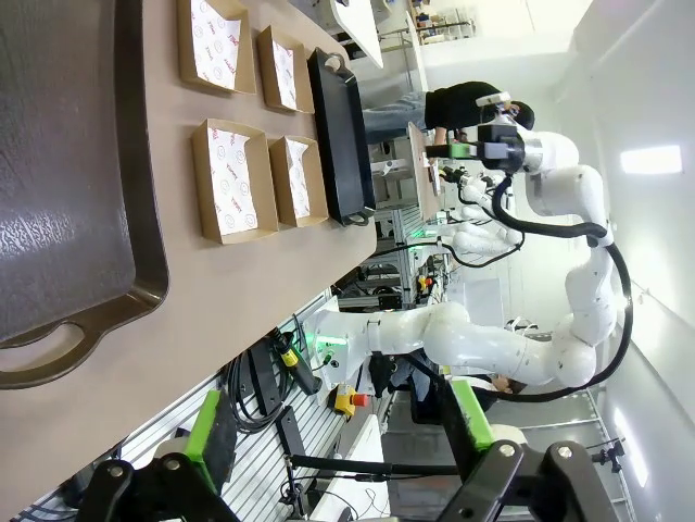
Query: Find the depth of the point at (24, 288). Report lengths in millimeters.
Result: Close to 217 millimeters.
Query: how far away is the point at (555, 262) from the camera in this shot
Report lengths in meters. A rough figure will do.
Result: Close to 3.87 meters.
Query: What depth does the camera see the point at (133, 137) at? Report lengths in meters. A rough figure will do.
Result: 0.31 meters.
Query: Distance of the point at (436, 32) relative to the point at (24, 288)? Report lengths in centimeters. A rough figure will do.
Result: Around 489 centimeters, point to point.
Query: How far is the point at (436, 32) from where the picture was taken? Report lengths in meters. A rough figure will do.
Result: The camera is 4.02 meters from the point at (436, 32).
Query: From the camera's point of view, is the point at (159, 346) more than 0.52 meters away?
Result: No
